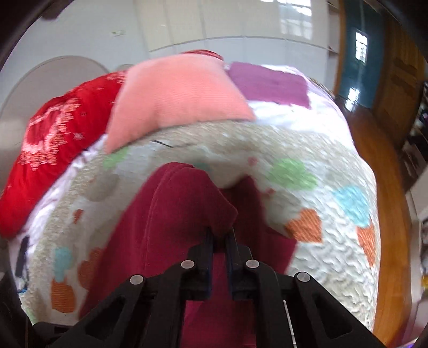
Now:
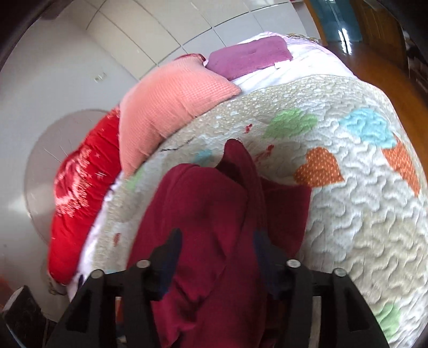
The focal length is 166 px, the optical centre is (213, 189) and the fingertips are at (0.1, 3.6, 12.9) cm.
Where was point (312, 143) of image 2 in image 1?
[306, 202]
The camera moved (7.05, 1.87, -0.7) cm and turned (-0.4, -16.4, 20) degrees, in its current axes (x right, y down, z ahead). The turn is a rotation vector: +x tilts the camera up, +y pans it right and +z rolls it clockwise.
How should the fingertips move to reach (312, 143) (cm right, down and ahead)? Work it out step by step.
Same point in image 1: (306, 202)
Lens distortion: large, but it has little effect on this depth
Corrected for the turn = (306, 202) rotated by (0.4, 16.4, -20) degrees = (380, 154)
Parallax in x = 380 - 312 = 68 px
Pixels from centre = 380 - 213 = 167 px
Depth = (focal length × move right - pixels from centre × move ahead) / parallax = (166 × 7.05 - 167 × (-0.7)) / 68 = (1170.3 - (-116.9)) / 68 = 1287.2 / 68 = 18.9 cm
Right of the camera ≈ 13.2 cm
Down from the camera ≈ -6.2 cm
Offset = (right, down, depth) - fingertips = (13.2, -6.2, 18.9) - (0.1, 3.6, 12.9) = (13.1, -9.8, 6.0) cm
Is that point where the fingertips would close? no
